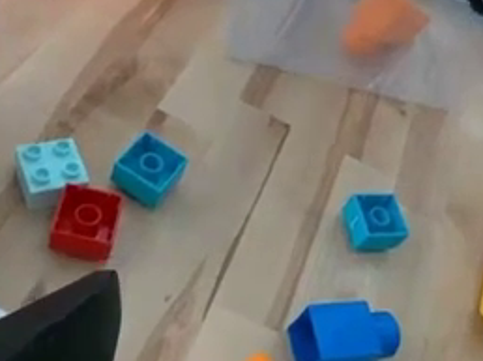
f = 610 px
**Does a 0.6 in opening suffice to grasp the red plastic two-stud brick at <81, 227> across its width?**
nope

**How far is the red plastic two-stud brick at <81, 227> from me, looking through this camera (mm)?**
317 mm

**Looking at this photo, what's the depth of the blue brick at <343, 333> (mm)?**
325 mm

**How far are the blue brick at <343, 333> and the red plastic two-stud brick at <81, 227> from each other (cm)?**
15.0 cm

